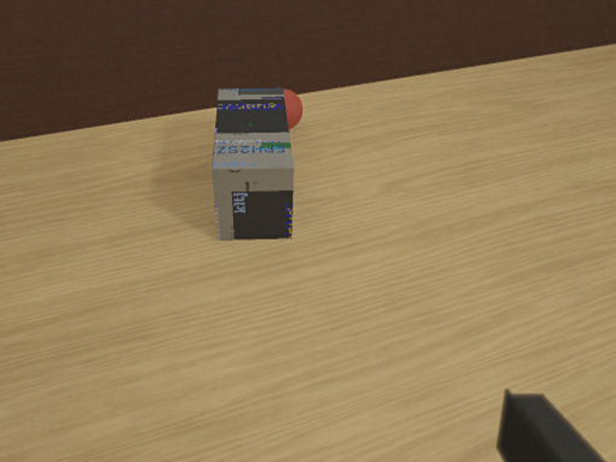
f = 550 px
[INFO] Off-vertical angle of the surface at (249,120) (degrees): 90
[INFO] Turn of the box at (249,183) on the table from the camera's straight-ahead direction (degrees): 7
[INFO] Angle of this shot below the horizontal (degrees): 39
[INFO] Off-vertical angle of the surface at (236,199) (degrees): 0
